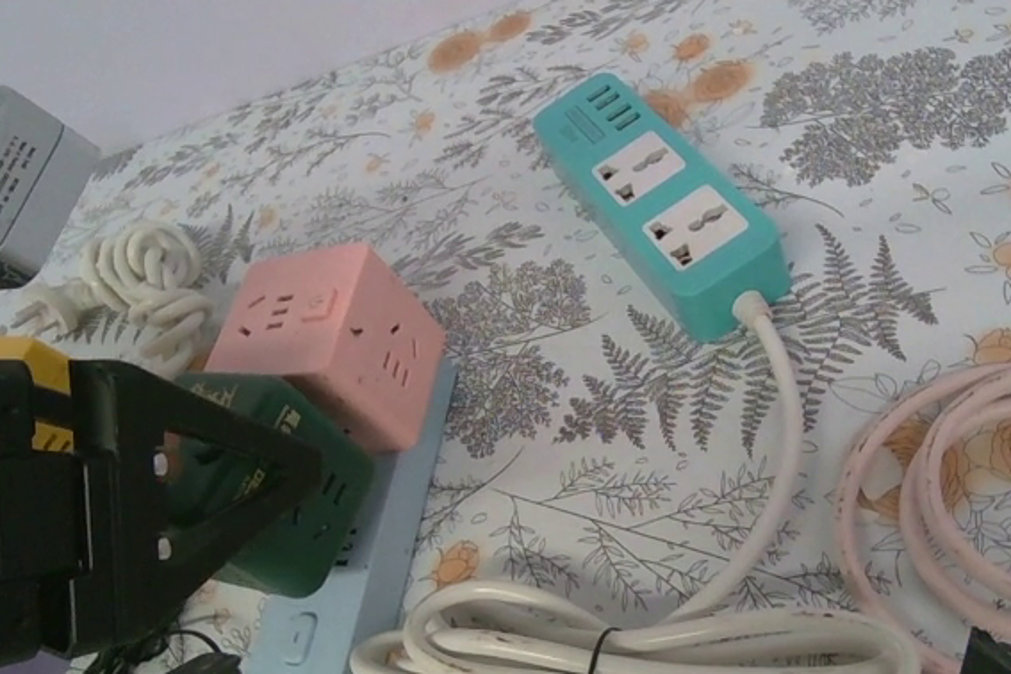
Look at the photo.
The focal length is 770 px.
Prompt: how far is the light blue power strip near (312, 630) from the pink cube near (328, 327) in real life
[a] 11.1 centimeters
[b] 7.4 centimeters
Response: [a] 11.1 centimeters

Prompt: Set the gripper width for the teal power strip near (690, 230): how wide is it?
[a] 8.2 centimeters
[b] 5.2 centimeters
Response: [b] 5.2 centimeters

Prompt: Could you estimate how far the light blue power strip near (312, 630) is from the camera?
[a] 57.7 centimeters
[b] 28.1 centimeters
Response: [b] 28.1 centimeters

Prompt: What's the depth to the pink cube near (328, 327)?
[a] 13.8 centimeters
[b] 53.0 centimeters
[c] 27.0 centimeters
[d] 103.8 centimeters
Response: [c] 27.0 centimeters

